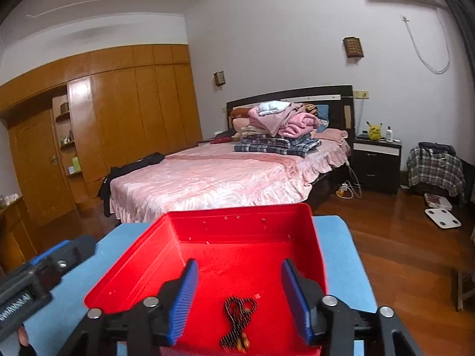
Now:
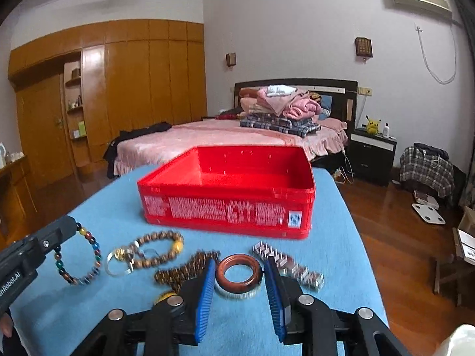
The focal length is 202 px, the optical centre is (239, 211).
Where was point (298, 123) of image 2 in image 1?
[296, 142]
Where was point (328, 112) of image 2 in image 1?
[326, 123]
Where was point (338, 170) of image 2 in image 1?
[344, 184]
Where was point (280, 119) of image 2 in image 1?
[276, 139]
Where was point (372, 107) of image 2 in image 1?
[371, 111]
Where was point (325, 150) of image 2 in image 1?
[328, 165]
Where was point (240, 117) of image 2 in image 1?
[235, 139]
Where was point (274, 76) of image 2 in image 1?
[265, 91]
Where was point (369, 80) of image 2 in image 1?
[364, 81]
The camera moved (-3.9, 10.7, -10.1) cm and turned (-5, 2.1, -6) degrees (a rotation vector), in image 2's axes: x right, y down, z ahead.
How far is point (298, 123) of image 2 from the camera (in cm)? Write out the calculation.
Same point in image 1: (296, 142)
Lens distortion: too large to triangulate
Estimated depth ≈ 127.6 cm
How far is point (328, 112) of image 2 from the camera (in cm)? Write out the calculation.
Same point in image 1: (326, 123)
Lens distortion: too large to triangulate
Estimated depth ≈ 188.8 cm
